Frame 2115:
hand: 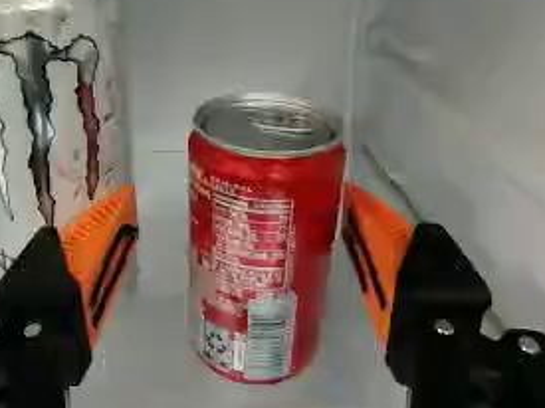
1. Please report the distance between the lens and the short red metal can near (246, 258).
164 mm, roughly.
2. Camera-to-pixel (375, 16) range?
340 mm from the camera.
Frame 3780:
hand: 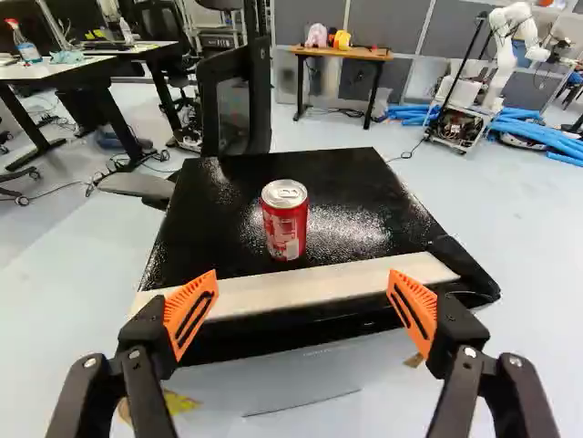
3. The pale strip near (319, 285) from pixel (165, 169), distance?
I'd say 2098 mm.
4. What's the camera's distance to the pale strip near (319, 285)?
The pale strip near (319, 285) sits about 291 mm away.
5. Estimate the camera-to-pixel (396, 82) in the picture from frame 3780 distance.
About 2696 mm from the camera.
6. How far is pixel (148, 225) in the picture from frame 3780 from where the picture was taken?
1434 mm or so.
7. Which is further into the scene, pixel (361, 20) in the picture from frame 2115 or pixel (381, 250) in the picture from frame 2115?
The farther one is pixel (361, 20) in the picture from frame 2115.
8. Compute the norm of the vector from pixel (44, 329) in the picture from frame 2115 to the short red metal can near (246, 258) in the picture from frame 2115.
65 mm
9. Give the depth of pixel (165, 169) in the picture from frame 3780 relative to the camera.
Somewhere near 1899 mm.
